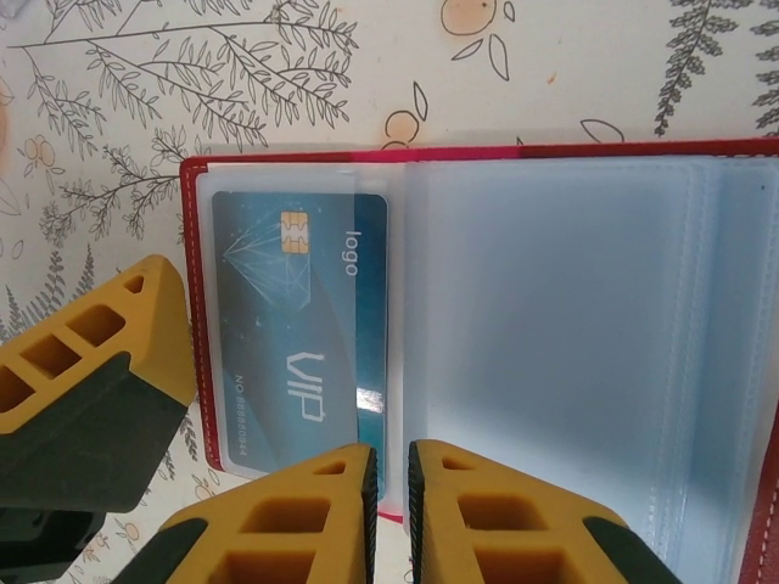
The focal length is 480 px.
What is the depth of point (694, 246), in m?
0.089
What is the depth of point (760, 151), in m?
0.088
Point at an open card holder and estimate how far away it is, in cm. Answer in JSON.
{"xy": [487, 151], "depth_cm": 11.0}
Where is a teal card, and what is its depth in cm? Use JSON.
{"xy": [298, 335], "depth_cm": 13.5}
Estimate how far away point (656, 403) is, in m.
0.097
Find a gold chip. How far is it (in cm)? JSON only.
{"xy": [293, 232], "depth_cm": 12.9}
